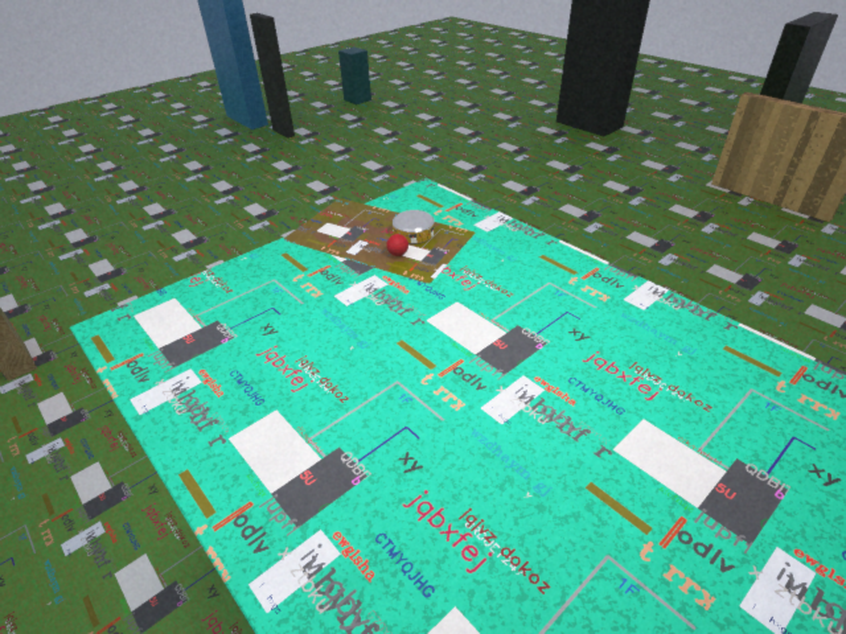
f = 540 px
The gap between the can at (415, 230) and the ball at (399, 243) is 0.017 meters.
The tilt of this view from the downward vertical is 50°.
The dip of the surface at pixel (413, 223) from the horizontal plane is 2°.
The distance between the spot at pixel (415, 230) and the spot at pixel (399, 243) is 0.059 meters.
